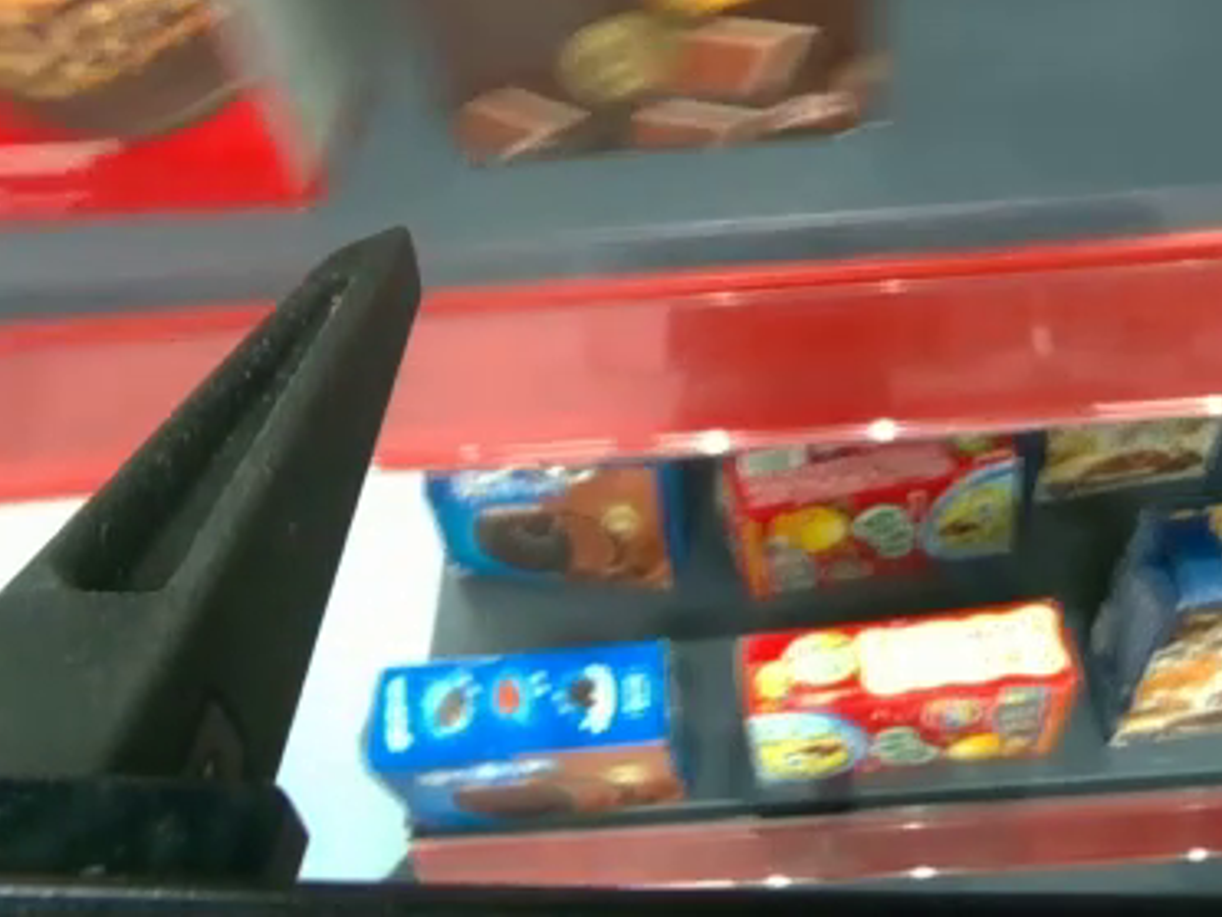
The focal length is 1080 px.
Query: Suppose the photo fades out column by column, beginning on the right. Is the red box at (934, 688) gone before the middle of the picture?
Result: yes
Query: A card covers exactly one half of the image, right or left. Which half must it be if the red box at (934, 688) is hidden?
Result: right
